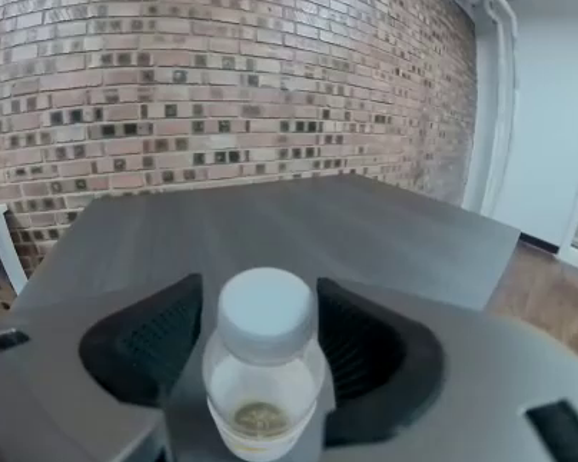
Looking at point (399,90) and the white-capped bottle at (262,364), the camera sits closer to the white-capped bottle at (262,364).
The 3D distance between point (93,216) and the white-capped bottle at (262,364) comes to 0.670m.
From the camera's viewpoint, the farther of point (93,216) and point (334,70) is point (334,70).
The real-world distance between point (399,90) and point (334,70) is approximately 0.557m.
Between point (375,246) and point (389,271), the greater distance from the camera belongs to point (375,246).
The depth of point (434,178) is 1.689m.
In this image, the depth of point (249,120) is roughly 0.742m.
